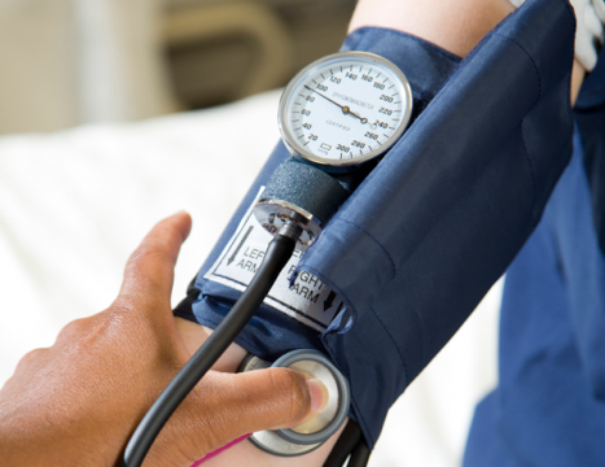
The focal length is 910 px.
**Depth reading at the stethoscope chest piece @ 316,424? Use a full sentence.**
The range from the camera to the stethoscope chest piece @ 316,424 is 33.4cm.

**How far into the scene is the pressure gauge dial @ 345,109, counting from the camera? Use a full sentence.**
The distance between the camera and the pressure gauge dial @ 345,109 comes out to 34.8cm.

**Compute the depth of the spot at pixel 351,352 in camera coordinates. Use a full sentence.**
In camera coordinates, the spot at pixel 351,352 has a depth of 33.7cm.

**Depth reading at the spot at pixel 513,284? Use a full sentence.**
The camera depth at the spot at pixel 513,284 is 47.5cm.

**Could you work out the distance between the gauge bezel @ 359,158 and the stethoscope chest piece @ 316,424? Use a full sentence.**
The segment joining the gauge bezel @ 359,158 and the stethoscope chest piece @ 316,424 has a length of 9.9cm.

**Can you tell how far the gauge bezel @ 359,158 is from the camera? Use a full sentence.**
The distance between the lens and the gauge bezel @ 359,158 is 33.6cm.

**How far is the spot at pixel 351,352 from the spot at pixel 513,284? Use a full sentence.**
Between the spot at pixel 351,352 and the spot at pixel 513,284, the distance is 16.7cm.

